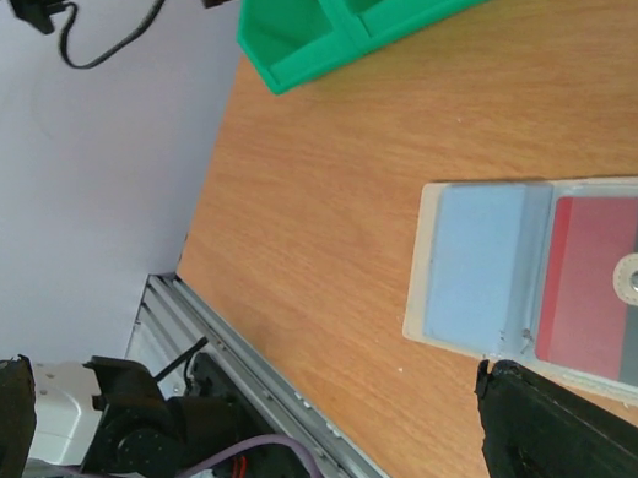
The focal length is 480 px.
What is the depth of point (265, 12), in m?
0.46
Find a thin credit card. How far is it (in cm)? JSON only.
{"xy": [591, 332], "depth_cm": 22.7}
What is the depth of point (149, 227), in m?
0.70
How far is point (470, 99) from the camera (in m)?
0.32
